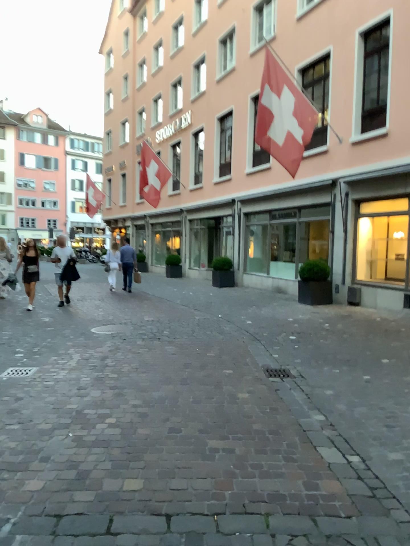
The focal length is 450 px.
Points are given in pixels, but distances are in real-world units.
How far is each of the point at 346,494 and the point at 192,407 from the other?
5.03ft

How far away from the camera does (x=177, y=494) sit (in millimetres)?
2426

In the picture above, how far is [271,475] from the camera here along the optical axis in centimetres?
266

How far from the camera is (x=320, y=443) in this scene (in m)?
3.12

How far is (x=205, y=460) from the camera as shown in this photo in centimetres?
280

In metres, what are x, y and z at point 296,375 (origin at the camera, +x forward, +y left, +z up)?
(4.73, -0.97, -1.13)

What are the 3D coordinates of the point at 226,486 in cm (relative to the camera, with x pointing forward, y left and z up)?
(252, -12, -122)

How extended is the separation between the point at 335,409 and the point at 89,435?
199 centimetres

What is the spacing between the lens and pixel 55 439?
121 inches

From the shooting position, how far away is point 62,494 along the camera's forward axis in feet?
7.92

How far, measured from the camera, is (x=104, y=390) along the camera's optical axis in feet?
13.6

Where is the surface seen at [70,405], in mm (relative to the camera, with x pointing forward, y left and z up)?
(3750, 1107, -1146)

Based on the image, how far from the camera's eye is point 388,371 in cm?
482

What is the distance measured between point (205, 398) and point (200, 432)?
745 mm

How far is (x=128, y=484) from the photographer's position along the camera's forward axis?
2520 millimetres
